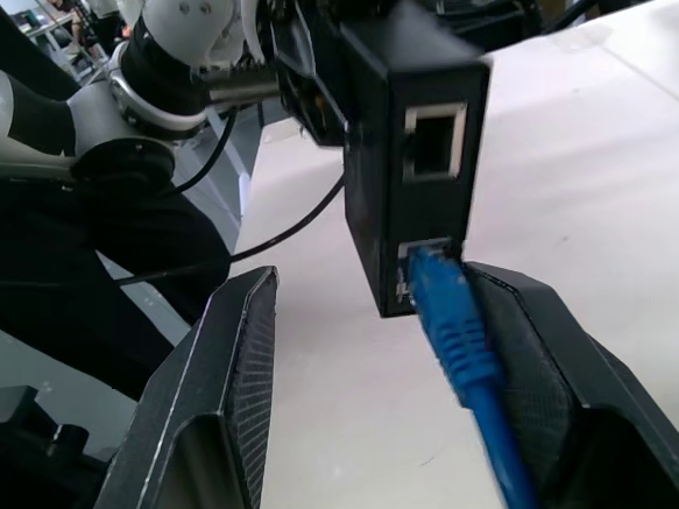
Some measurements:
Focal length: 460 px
**Question:** checking depth order, the surface at [230, 373] or the surface at [161, 131] nearer the camera?
**Answer:** surface at [230, 373]

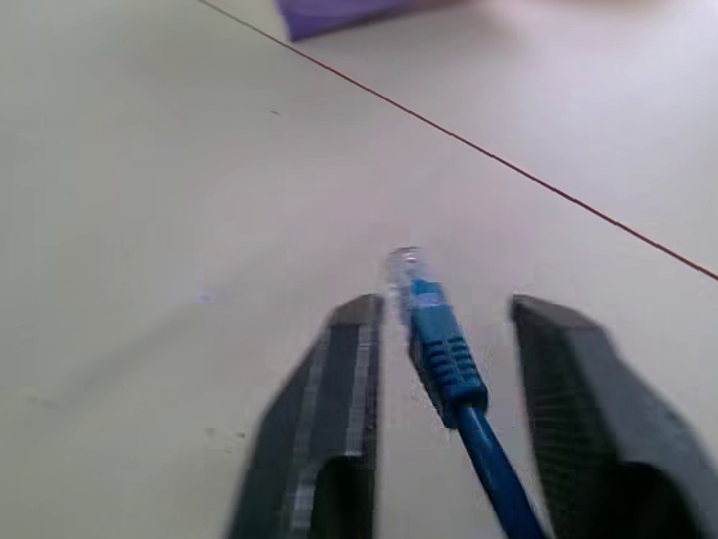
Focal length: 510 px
**Question:** checking depth order, the surface at [542, 319] or the surface at [288, 41] nearer the camera?
**Answer:** surface at [542, 319]

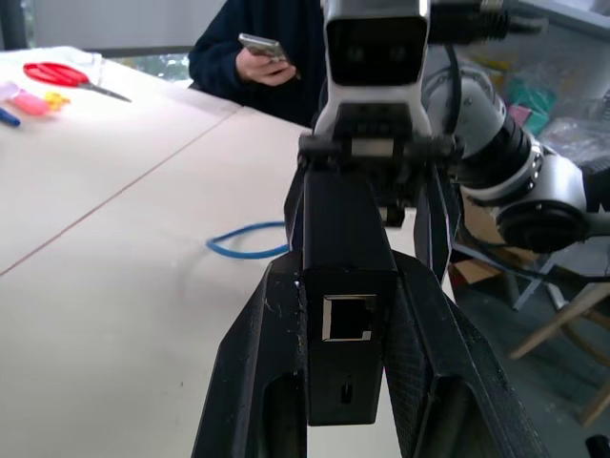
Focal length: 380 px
**Question:** checking depth order, the surface at [500, 138] or the surface at [326, 243] nearer the camera?
**Answer:** surface at [326, 243]

